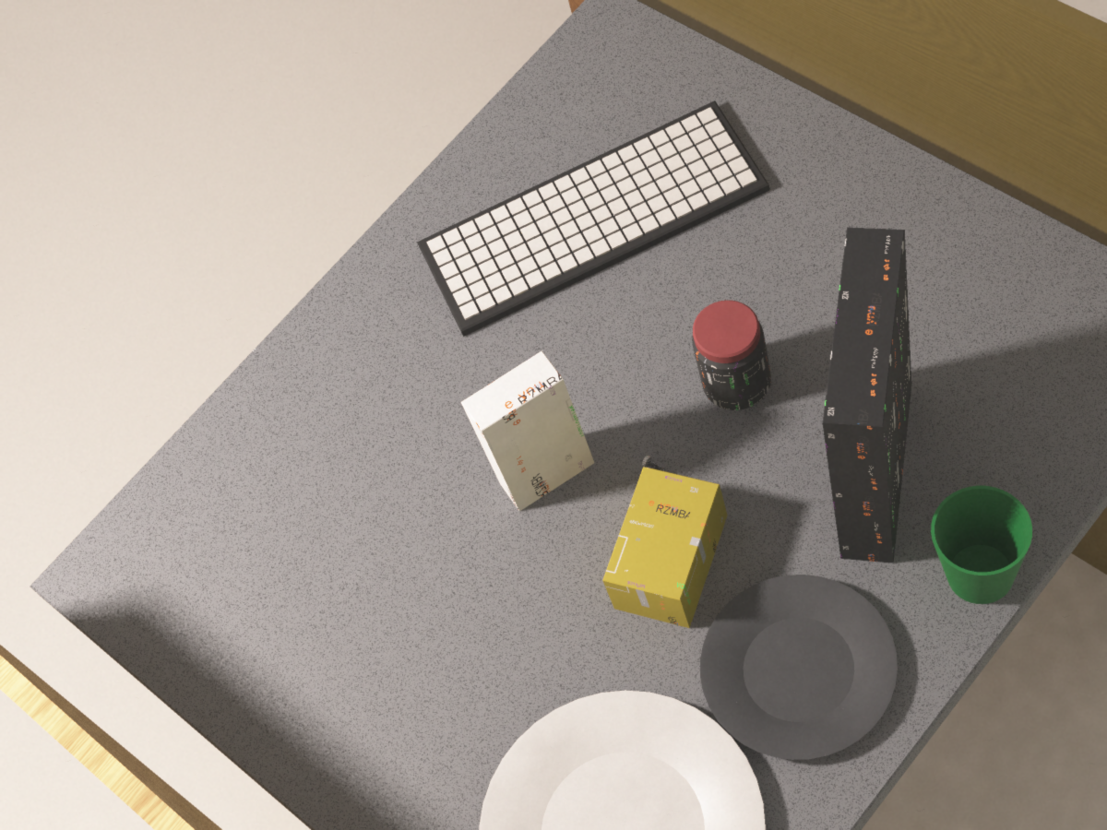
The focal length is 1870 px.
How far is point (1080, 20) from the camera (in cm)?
168.2
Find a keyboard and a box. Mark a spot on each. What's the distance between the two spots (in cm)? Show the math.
Keyboard: at (591, 217), depth: about 198.1 cm
Box: at (665, 547), depth: about 172.1 cm
Offset in the image plane: about 33.7 cm
Depth offset = 198.1 - 172.1 = 26.0 cm
Straight-line distance = sqrt(offset in the image plane^2 + depth offset^2) = sqrt(33.7^2 + 26.0^2) = 42.6 cm
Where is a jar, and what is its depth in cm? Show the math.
Pixel: (732, 355)
Opposite edges: (696, 363), (765, 346)
Size in the image = sqrt((765 - 696)^2 + (363 - 346)^2) = 71 px
Actual size: about 6.7 cm
Distance = focal length * actual size / size in the image = 1870 * 6.7 / 71 = 176.5 cm
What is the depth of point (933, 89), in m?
1.913
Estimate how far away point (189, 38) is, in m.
3.348
